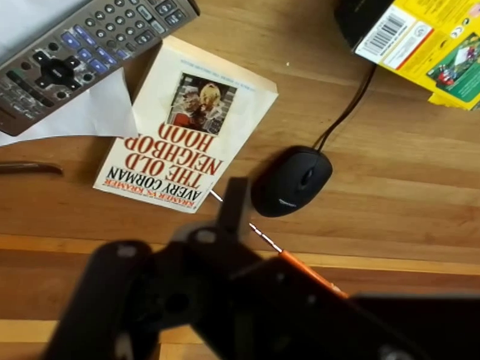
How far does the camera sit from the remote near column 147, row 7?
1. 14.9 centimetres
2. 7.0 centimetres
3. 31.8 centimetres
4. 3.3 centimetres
3. 31.8 centimetres
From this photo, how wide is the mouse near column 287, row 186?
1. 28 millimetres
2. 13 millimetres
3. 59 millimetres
3. 59 millimetres
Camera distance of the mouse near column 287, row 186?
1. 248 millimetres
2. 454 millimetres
2. 454 millimetres
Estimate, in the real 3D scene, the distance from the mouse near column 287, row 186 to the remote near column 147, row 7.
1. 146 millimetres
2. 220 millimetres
2. 220 millimetres
